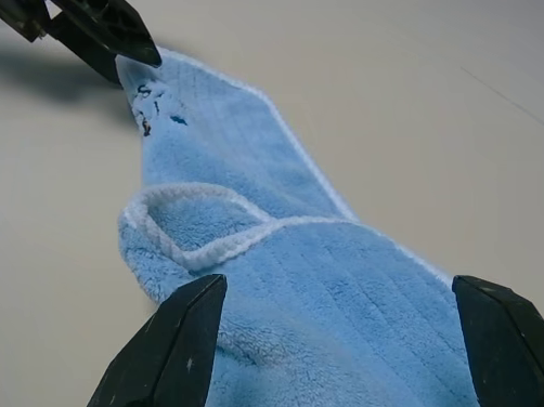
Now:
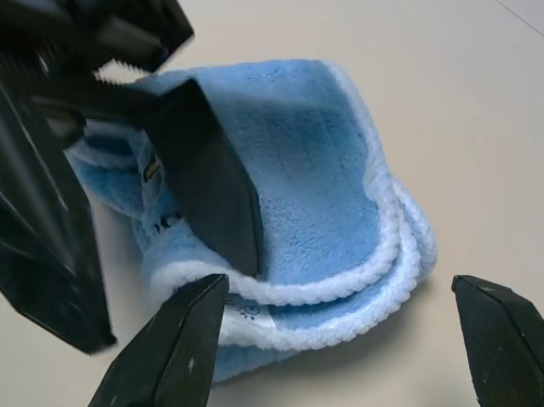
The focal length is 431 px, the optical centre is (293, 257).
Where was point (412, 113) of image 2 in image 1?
[414, 201]
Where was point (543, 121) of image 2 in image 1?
[541, 207]
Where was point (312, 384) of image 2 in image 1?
out of view
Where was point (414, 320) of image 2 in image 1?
out of view
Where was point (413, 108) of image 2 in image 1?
[414, 196]
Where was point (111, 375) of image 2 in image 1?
on the gripper
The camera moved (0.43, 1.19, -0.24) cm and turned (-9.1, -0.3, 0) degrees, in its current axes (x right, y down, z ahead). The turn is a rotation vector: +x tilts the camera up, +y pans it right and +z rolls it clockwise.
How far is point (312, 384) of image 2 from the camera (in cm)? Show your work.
Same point in image 1: out of view, so can't triangulate
Depth ≈ 16.8 cm
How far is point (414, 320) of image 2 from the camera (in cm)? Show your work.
Same point in image 1: out of view, so can't triangulate
Depth ≈ 19.2 cm
